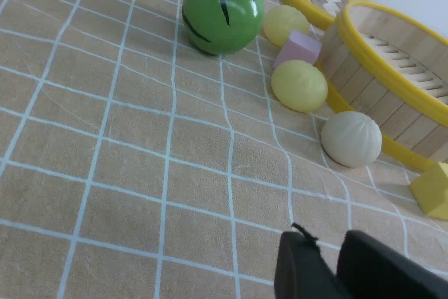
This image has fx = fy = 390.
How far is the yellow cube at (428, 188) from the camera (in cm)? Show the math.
Physical size ≈ 4.2 cm
Endpoints: (428, 169), (428, 215)
Apparent size = 215 − 169 = 46 px
Distance from the camera = focal length × physical size / apparent size = 390 × 4.2 / 46 = 35.6 cm
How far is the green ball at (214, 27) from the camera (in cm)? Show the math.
Physical size ≈ 6.8 cm
Endpoints: (186, 27), (260, 27)
Apparent size = 260 − 186 = 74 px
Distance from the camera = focal length × physical size / apparent size = 390 × 6.8 / 74 = 35.8 cm
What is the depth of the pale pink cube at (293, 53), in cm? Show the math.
Physical size ≈ 3.5 cm
Endpoints: (282, 48), (313, 63)
Apparent size = √((313 − 282)² + (63 − 48)²) = 34 px
Distance from the camera = focal length × physical size / apparent size = 390 × 3.5 / 34 = 40.1 cm
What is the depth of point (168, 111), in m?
0.302
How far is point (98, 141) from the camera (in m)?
0.257
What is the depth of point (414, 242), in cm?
31.0
